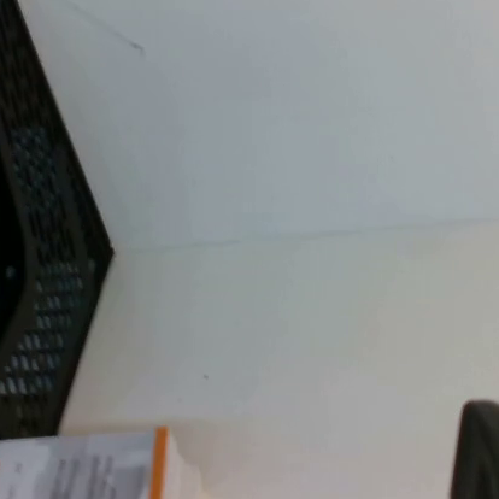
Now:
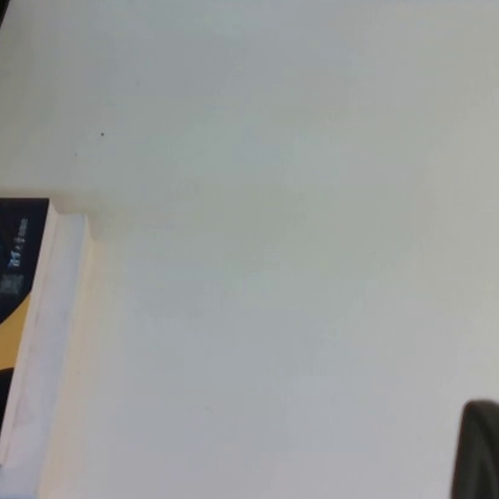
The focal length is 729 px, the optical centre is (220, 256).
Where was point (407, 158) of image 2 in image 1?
out of view
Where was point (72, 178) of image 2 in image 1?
[179, 423]
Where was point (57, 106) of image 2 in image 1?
[160, 351]
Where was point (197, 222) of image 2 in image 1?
[314, 460]
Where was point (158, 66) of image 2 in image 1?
[257, 303]
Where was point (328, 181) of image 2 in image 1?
[453, 403]
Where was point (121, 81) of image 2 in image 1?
[221, 321]
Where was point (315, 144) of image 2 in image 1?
[430, 364]
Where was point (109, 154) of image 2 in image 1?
[214, 395]
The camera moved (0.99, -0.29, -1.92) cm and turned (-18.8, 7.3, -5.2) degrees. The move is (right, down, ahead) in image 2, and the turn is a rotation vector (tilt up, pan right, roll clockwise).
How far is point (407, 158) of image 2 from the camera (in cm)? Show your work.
Same point in image 1: out of view, so can't triangulate
Depth ≈ 54.1 cm
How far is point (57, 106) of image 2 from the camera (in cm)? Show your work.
Same point in image 1: (160, 351)
Lens distortion: small
Corrected for the turn = (160, 351) rotated by (18.8, -7.3, 5.2) degrees = (65, 98)
Disparity in x = 65 − 57 = 8 px, too small to triangulate
Depth ≈ 58.5 cm
